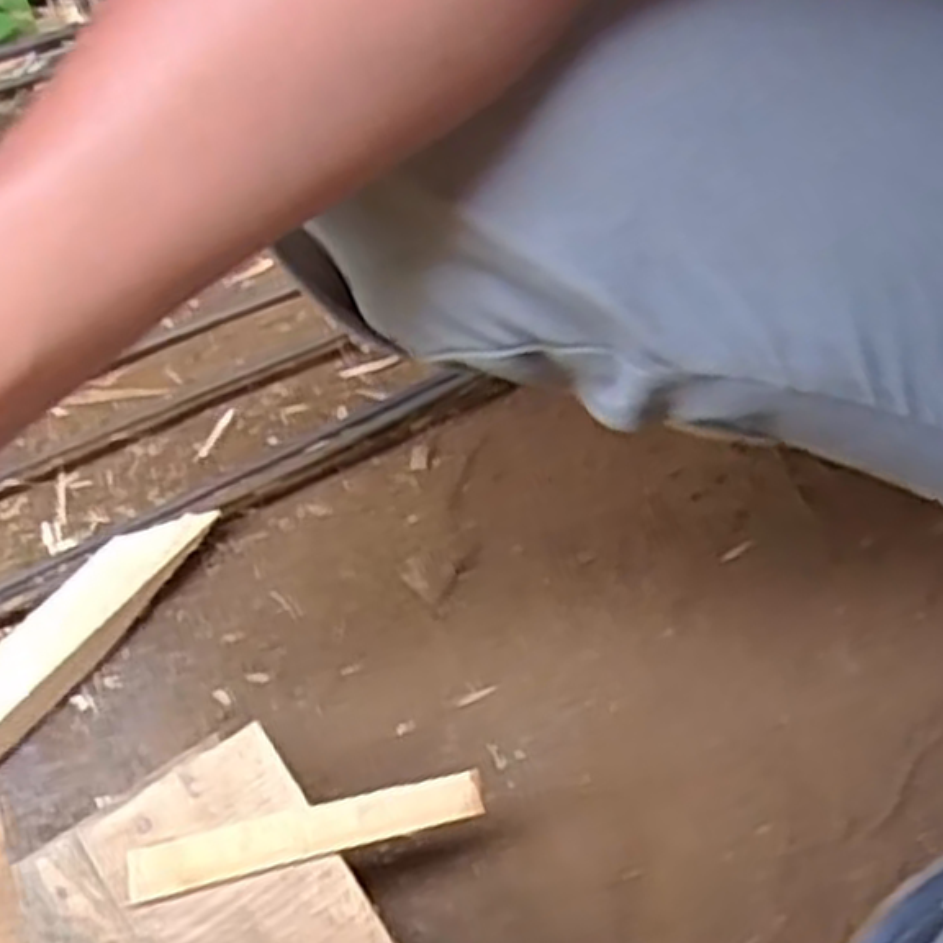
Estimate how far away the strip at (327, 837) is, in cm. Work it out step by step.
Endpoints: (125, 880), (481, 788)
True size ≈ 15.7 cm
Size in pixels = √((481 - 125)² + (880 - 788)²) = 368 px
Focal length ≈ 1200 px
Distance = focal length × true size / size in pixels = 1200 × 15.7 / 368 = 51.2 cm
